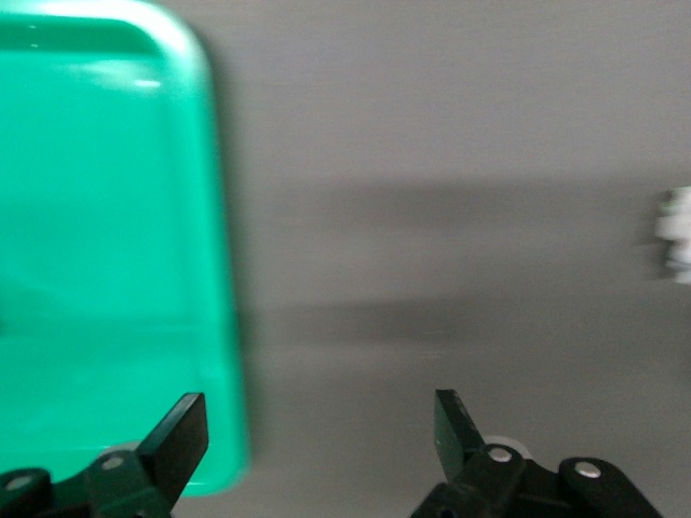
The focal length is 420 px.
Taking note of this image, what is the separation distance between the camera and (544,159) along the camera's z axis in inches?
10.64

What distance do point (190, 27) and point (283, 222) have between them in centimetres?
12.3

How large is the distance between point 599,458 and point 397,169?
31.6 cm

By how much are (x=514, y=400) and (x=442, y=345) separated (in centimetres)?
8.4

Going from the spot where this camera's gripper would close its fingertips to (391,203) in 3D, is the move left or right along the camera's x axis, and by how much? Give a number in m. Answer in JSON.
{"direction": "right", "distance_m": 0.038}

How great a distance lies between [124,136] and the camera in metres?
0.25

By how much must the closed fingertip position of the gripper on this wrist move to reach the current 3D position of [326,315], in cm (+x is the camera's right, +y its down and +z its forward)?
(-0.6, -2.5, 13.7)

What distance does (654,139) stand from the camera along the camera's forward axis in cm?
27.0

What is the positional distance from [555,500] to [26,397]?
36.4cm

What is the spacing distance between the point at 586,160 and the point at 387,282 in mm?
154

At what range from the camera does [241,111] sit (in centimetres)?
24.9

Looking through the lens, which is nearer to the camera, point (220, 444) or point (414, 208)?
point (414, 208)

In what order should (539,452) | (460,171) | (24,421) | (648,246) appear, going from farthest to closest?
(539,452) → (24,421) → (648,246) → (460,171)

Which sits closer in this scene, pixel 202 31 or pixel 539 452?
pixel 202 31

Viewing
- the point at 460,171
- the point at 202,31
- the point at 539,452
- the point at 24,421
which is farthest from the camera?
the point at 539,452

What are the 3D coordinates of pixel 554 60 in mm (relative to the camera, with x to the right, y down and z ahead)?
(124, -122, 250)

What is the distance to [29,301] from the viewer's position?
0.934 ft

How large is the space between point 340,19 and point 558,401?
12.83 inches

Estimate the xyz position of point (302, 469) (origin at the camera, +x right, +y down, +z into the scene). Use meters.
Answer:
(-0.039, 0.175, 0.353)

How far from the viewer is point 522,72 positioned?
0.823 ft

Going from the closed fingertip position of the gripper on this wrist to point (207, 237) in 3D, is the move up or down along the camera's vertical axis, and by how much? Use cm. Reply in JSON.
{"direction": "up", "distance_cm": 7.7}

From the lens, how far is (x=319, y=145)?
0.26 meters

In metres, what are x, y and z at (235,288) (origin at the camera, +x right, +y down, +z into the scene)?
(-0.078, 0.017, 0.289)

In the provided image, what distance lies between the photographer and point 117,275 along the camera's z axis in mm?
281

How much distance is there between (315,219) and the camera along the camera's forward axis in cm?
27.6

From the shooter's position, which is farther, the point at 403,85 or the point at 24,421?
the point at 24,421

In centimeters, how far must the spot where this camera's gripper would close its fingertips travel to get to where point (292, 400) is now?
17.1
